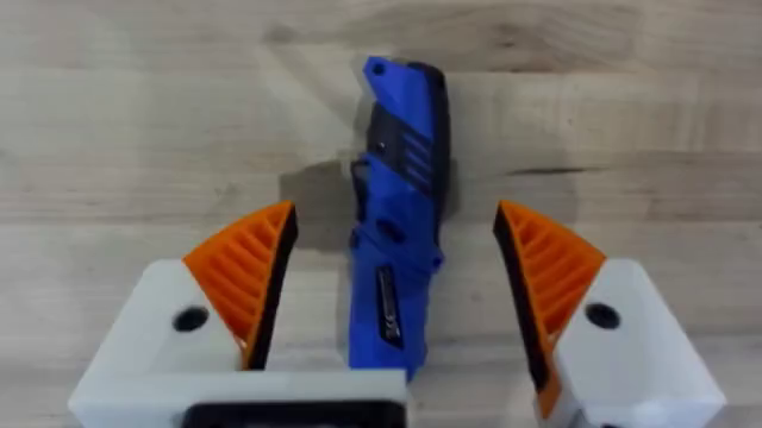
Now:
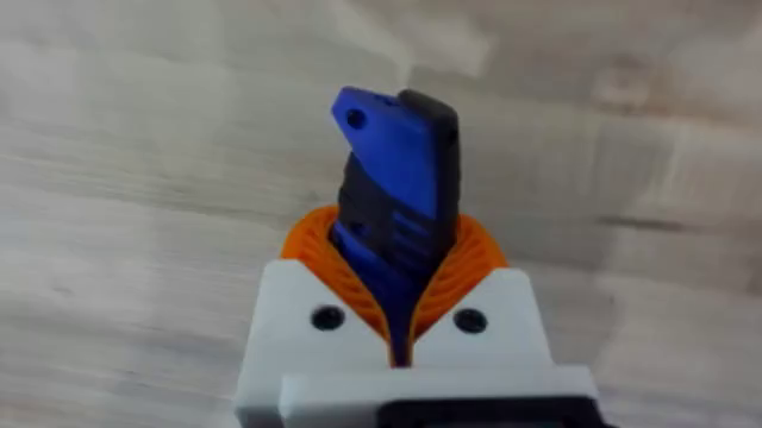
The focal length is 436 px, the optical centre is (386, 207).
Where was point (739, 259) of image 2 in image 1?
[635, 192]
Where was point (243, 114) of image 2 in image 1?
[149, 115]
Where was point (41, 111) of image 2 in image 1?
out of view
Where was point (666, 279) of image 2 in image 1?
[578, 221]
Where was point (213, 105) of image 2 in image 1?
[116, 109]
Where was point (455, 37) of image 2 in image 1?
[349, 16]
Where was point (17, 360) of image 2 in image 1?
out of view
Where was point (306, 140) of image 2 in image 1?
[219, 134]
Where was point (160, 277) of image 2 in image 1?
[80, 302]
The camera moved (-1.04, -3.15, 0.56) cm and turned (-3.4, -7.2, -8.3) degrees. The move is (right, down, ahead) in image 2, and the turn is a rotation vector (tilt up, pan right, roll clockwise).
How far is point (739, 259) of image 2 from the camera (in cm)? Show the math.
In image 1: (635, 192)
Lens distortion: small
Corrected for the turn = (635, 192) rotated by (3.4, 7.2, 8.3) degrees = (715, 207)
Parallax in y = 207 - 259 = -52 px
Pixels from centre = 207 - 207 = 0 px
Depth = (focal length × move down - pixels from centre × move ahead) / parallax = (436 × (-3.15) - 0 × 0.56) / (-52) = (-1373.4 - 0) / (-52) = -1373.4 / (-52) = 26.4 cm
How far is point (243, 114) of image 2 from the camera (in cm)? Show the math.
In image 1: (149, 115)
Lens distortion: small
Corrected for the turn = (149, 115) rotated by (3.4, 7.2, 8.3) degrees = (229, 65)
Parallax in y = 65 - 114 = -49 px
Pixels from centre = 65 - 207 = -142 px
Depth = (focal length × move down - pixels from centre × move ahead) / parallax = (436 × (-3.15) - (-142) × 0.56) / (-49) = (-1373.4 - (-79.52)) / (-49) = -1293.88 / (-49) = 26.4 cm
